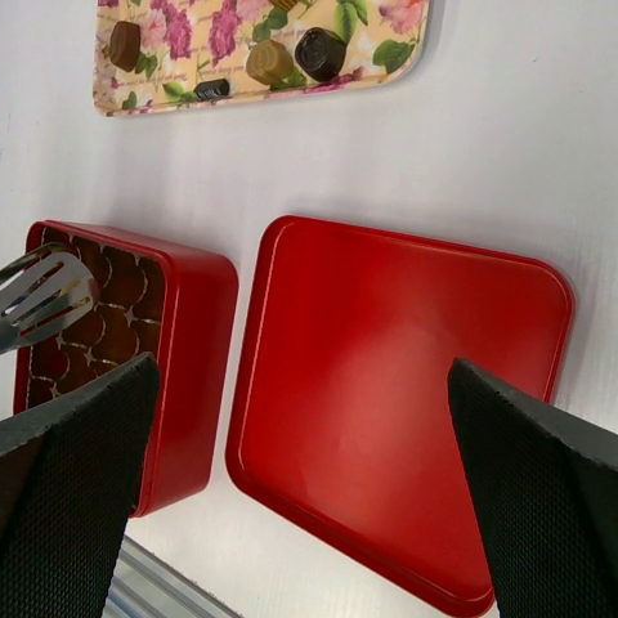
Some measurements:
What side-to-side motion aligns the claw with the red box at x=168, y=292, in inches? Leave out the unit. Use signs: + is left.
3.3
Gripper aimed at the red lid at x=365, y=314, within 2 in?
no
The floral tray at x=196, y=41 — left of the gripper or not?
yes
